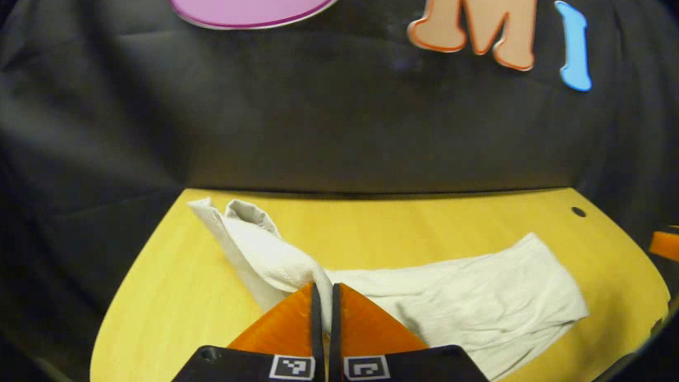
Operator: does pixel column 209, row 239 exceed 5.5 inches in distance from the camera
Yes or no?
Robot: yes
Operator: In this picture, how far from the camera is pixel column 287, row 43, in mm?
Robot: 248
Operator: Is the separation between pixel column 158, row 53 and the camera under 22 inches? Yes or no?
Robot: yes
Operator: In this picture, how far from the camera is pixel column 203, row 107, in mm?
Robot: 294
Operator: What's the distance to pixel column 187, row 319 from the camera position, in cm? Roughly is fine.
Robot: 21
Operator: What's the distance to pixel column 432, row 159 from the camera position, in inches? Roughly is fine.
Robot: 15
